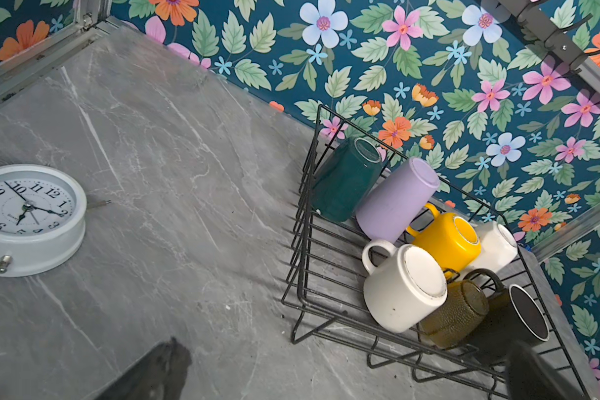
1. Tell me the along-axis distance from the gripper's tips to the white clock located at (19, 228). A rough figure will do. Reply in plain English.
The remaining forward travel before the fingers are even with the white clock located at (19, 228) is 169 mm.
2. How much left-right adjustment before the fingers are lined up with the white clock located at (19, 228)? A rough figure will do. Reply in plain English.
The lateral move that lines the hand up with the white clock located at (19, 228) is 267 mm left.
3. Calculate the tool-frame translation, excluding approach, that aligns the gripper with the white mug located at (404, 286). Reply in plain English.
The in-plane displacement from the gripper axis to the white mug located at (404, 286) amounts to 77 mm right and 209 mm down.
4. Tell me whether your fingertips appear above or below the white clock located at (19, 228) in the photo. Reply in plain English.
The fingertips appear below the white clock located at (19, 228) in the photo.
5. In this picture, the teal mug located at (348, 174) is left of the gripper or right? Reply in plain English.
Horizontally, the teal mug located at (348, 174) is offset from the gripper to the right.
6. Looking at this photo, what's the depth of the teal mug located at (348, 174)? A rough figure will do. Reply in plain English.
Measured from the camera, the teal mug located at (348, 174) is 473 mm away.
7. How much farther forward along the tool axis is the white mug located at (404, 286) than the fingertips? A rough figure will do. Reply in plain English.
The forward offset of the white mug located at (404, 286) from the gripper's fingertips along the gripper's axis is 242 mm.
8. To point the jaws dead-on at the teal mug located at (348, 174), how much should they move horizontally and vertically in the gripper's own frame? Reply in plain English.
To line the gripper up with the teal mug located at (348, 174) in its own frame, it should move 11 mm right and 126 mm down.
